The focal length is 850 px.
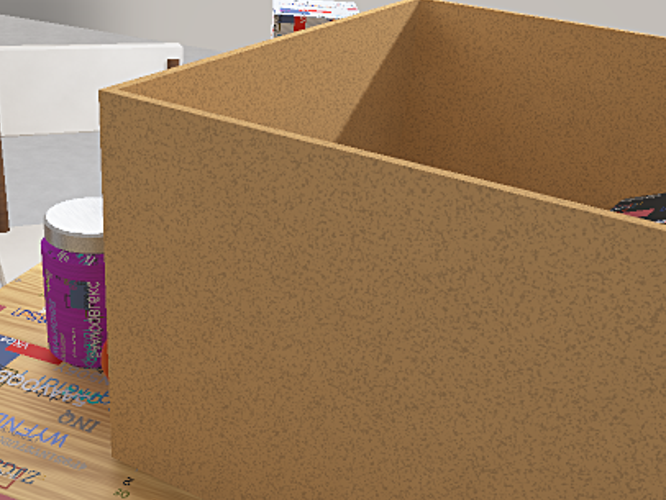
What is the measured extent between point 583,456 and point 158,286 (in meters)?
0.217

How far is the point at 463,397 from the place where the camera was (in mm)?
369

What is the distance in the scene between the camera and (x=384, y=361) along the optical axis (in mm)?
381

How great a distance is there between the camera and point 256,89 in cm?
52.3

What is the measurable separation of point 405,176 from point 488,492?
14.8 cm

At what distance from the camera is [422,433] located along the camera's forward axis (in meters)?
0.386

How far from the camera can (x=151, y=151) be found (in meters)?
0.401

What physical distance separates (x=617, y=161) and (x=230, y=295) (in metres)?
0.410

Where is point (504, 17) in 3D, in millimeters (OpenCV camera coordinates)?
(136, -185, 700)

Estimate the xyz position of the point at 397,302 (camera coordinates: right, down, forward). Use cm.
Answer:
(2.8, 2.3, 36.8)

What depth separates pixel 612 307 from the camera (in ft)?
1.067

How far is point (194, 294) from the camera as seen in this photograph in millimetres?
420

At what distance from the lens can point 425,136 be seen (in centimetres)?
76.5

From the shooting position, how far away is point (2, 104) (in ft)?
5.649

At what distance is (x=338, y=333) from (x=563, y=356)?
0.100m

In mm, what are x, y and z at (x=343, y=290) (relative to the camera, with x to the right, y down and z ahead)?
(5, 18, 378)
